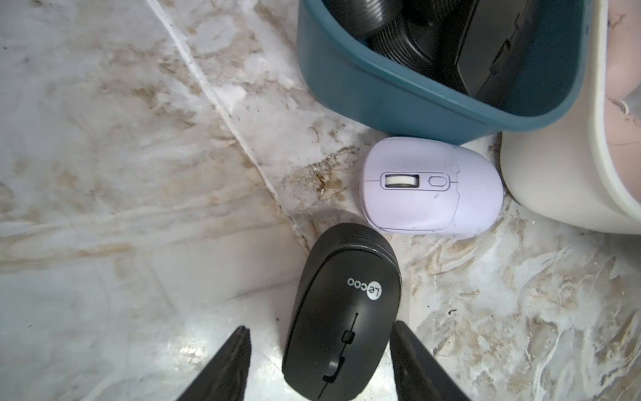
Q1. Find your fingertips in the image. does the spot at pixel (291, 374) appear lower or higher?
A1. Lower

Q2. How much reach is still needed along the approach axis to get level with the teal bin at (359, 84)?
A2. ~6 centimetres

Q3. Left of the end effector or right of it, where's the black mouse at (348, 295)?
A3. Right

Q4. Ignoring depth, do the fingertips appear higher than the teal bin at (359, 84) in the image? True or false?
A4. False

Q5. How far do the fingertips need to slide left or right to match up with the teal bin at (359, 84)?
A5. Right 2 centimetres

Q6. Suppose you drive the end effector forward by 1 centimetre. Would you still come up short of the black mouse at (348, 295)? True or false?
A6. True

